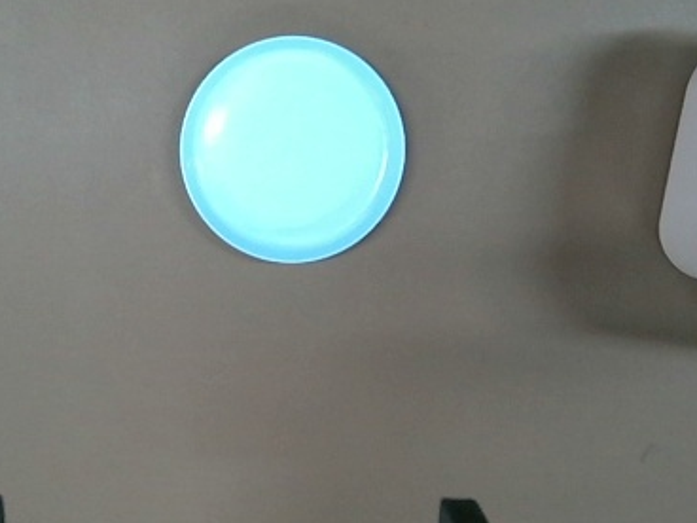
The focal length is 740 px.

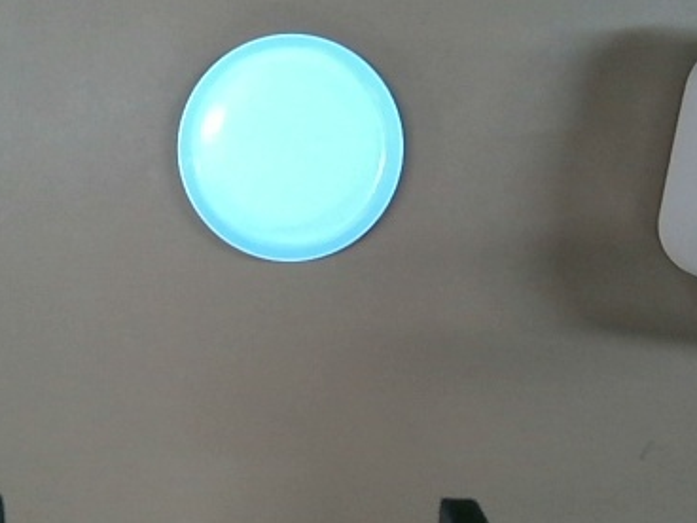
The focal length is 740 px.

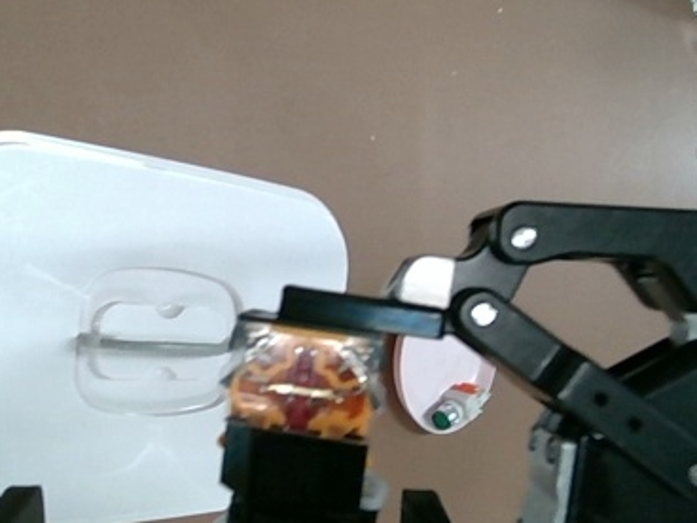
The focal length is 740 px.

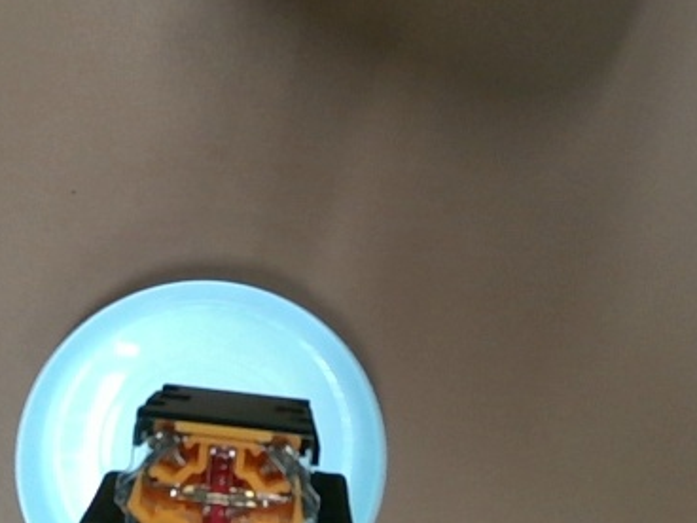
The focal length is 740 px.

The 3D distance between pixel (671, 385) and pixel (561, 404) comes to 0.066 meters.
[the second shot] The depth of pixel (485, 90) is 0.629 meters.
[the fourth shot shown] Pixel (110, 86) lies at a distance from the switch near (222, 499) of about 0.289 meters.
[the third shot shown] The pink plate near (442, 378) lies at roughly 0.901 meters from the camera.
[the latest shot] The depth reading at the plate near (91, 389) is 0.363 meters.
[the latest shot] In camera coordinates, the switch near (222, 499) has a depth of 0.131 meters.
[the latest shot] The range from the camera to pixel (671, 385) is 0.437 meters.
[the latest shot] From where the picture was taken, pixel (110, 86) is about 0.367 meters away.
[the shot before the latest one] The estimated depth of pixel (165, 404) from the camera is 0.480 meters.
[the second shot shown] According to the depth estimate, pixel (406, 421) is 0.661 meters from the camera.
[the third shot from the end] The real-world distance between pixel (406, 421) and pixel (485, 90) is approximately 0.294 meters.
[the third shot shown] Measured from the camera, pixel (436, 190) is 0.899 meters away.
